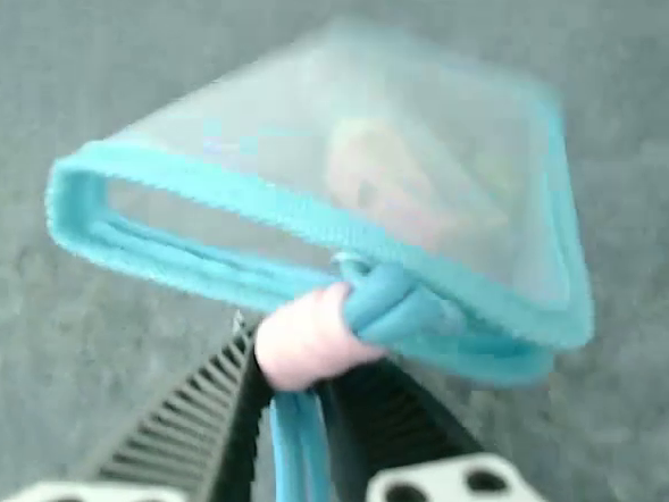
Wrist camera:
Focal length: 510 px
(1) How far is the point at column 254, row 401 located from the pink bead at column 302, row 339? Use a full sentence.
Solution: The point at column 254, row 401 and the pink bead at column 302, row 339 are 20 millimeters apart.
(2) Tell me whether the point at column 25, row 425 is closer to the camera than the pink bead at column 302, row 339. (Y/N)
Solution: N
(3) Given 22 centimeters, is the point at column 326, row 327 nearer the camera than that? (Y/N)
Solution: Y
